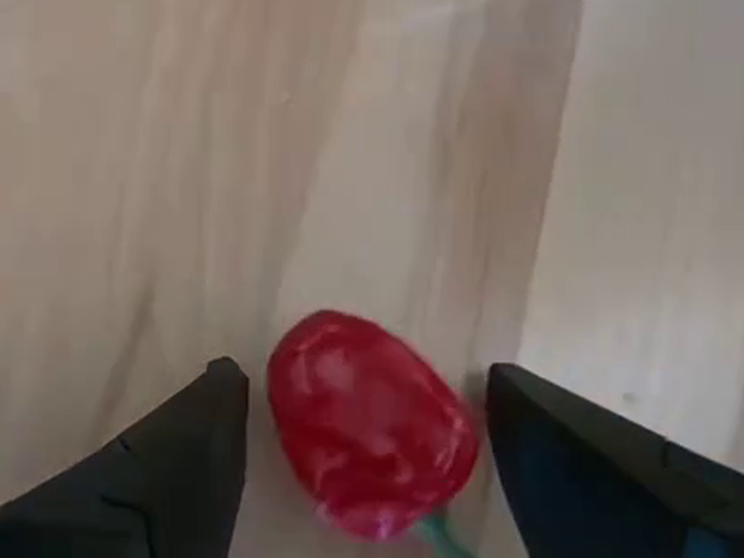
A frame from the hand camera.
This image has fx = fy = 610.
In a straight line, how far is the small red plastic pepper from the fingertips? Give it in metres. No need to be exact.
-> 0.02 m
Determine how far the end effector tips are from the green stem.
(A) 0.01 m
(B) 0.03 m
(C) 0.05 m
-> B
